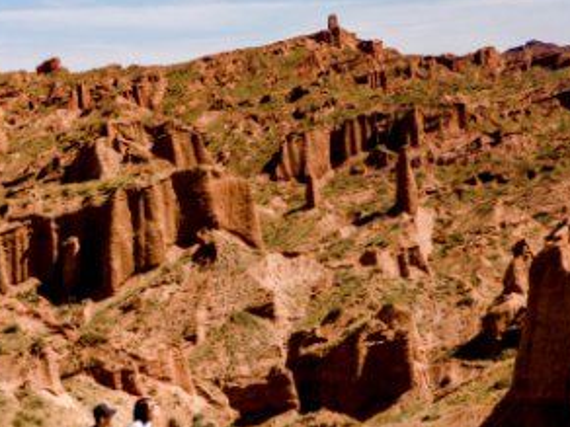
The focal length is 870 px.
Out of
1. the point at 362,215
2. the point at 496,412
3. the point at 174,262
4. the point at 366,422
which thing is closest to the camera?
the point at 496,412

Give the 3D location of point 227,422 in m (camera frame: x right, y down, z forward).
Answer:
(-3.20, 11.53, 47.72)

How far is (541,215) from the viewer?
75786mm

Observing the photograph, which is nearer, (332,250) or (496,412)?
(496,412)

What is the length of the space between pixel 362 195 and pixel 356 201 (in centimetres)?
138

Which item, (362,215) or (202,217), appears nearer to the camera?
(202,217)

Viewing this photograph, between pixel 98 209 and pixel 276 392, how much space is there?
19.1 m

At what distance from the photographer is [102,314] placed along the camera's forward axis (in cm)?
5514

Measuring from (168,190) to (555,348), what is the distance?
37.2 meters

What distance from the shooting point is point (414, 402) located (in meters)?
39.9

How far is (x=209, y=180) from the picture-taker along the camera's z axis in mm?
61550

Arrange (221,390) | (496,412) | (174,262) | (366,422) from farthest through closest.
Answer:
(174,262) → (221,390) → (366,422) → (496,412)

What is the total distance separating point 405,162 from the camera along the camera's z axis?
230 ft

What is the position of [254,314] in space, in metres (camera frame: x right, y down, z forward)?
(-2.02, 6.48, 55.67)

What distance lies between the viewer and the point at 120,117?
77.3 metres

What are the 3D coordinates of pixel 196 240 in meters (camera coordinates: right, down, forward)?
(-6.29, 1.94, 61.05)

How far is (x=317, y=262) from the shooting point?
63.5 meters

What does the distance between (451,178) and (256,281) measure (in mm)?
31665

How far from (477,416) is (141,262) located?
105 ft

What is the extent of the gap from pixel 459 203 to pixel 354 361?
3757 cm

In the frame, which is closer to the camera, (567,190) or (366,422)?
(366,422)

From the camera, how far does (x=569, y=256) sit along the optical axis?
30.2 metres

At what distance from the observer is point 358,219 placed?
7198cm
